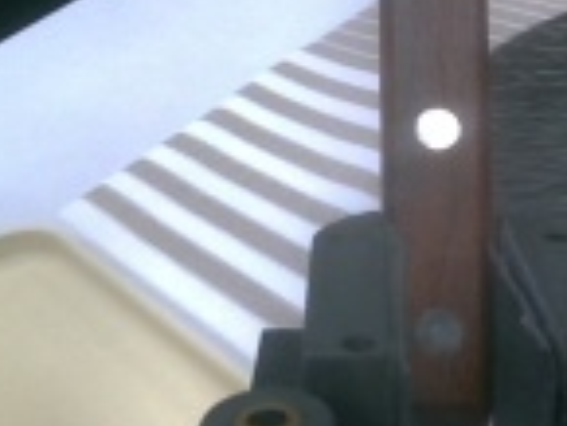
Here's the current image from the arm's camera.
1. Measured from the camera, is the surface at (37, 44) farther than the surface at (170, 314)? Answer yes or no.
yes
